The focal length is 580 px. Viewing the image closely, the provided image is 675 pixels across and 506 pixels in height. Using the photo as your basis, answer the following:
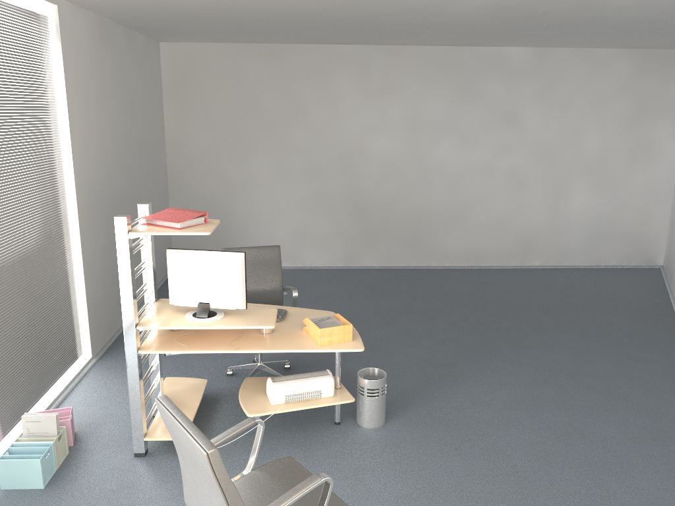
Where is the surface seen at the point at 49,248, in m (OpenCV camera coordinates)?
(-2.19, -0.04, 4.45)

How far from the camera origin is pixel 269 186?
7.93m

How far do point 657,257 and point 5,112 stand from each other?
8254 mm

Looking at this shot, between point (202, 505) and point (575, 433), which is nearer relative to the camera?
point (202, 505)

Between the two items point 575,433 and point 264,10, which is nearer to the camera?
point 575,433

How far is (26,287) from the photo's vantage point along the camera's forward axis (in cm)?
410

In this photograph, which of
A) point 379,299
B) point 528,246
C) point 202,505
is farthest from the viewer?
point 528,246

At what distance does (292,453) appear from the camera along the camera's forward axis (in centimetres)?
380

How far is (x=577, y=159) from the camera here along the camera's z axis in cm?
802

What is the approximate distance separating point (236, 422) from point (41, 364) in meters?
1.53

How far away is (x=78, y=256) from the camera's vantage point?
4.91 meters

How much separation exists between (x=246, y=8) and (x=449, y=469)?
3.88 meters

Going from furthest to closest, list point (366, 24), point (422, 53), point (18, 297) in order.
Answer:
point (422, 53)
point (366, 24)
point (18, 297)

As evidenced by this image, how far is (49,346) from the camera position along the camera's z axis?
445 centimetres

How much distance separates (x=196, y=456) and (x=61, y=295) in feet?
10.1

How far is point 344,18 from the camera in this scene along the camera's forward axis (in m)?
5.35

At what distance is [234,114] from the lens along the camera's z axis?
7.69 m

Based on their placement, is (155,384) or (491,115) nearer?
(155,384)

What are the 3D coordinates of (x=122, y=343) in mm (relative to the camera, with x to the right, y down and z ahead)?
(-2038, 861, 5552)

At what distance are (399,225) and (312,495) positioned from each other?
5865mm

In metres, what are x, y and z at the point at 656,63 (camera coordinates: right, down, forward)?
(4.24, -2.52, 7.77)

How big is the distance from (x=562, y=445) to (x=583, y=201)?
5.07m

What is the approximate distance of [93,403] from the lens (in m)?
4.42
